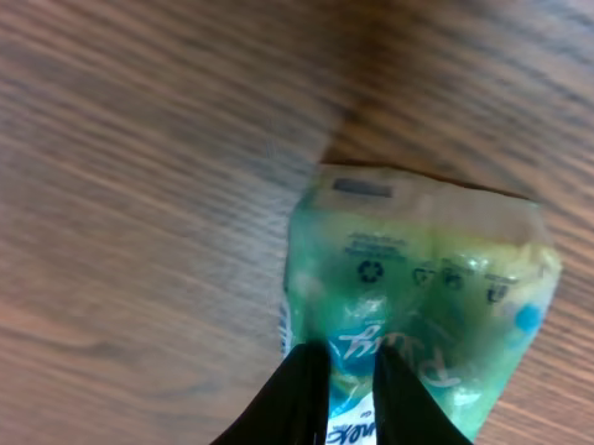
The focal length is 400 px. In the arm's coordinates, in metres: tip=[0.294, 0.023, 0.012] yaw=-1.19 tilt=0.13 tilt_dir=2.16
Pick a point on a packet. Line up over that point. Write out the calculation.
Packet: at (426, 291)
Spot straight below the gripper: (342, 365)
Offset right in the image ≈ 0.018 m
Offset up in the image ≈ 0.020 m
Image right, in the arm's axes = (cos(yaw), sin(yaw)) = (cos(-1.19), sin(-1.19)) = (0.372, -0.928)
Image up, in the arm's axes = (-sin(yaw), cos(yaw)) = (0.928, 0.372)
Move = offset right × image right + offset up × image up = 0.018 × (0.372, -0.928) + 0.020 × (0.928, 0.372) = (0.025, -0.009) m
New position = tip + move = (0.294, 0.023) + (0.025, -0.009) = (0.319, 0.014) m
Length of the move = √(0.025² + (-0.009)²) = 0.027 m
Lined up before moving (within 0.02 m)? 0.027 ≥ 0.02, so no
